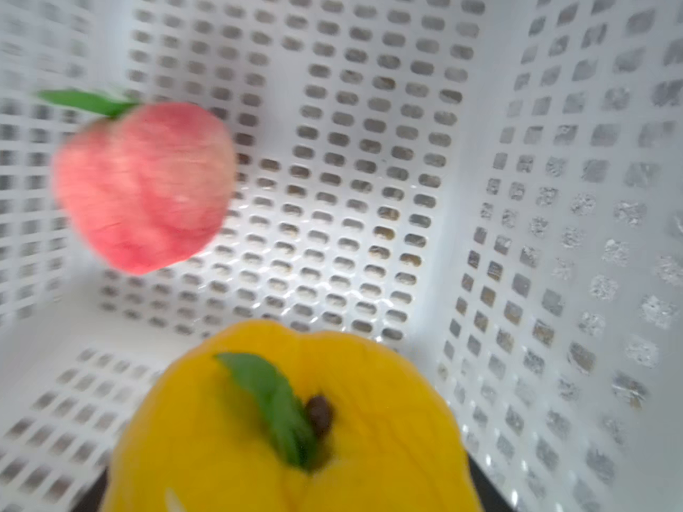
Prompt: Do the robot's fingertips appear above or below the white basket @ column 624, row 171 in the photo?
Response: In the photo, the robot's fingertips are below the white basket @ column 624, row 171.

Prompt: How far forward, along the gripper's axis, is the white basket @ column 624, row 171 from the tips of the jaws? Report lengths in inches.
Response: 1.5 inches more.

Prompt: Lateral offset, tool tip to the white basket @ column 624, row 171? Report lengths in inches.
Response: That's 3.9 inches to the right.

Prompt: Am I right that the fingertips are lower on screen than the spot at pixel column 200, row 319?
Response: Yes.

